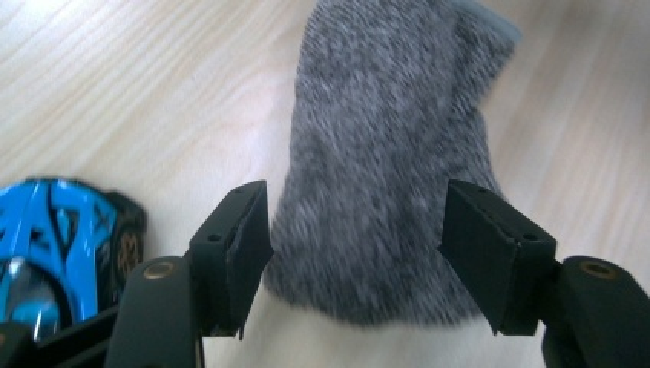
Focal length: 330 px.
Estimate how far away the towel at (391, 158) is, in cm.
15.9
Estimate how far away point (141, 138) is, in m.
0.150
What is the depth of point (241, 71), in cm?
16.5
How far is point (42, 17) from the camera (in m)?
0.160
